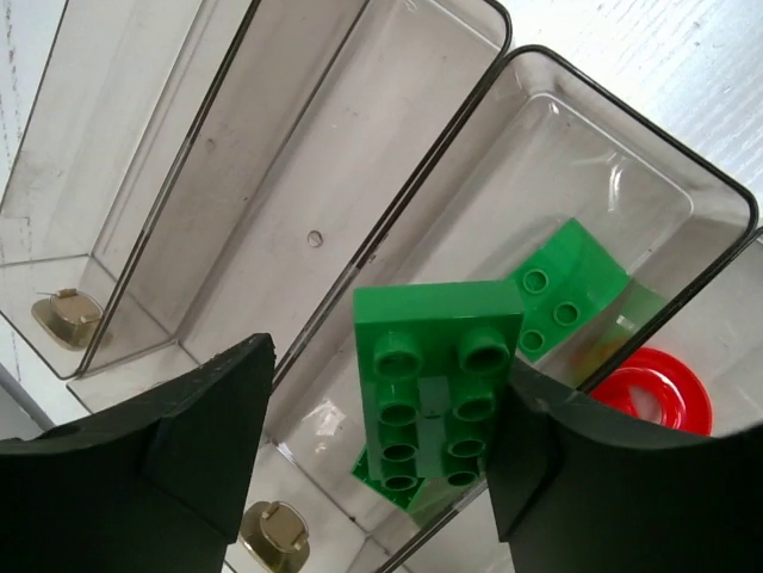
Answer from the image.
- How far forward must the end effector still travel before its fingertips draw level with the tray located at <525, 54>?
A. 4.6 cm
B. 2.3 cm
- A
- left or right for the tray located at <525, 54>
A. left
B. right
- B
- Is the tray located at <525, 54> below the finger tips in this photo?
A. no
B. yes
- A
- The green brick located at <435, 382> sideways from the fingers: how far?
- 1.6 cm right
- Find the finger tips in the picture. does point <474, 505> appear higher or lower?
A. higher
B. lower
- B
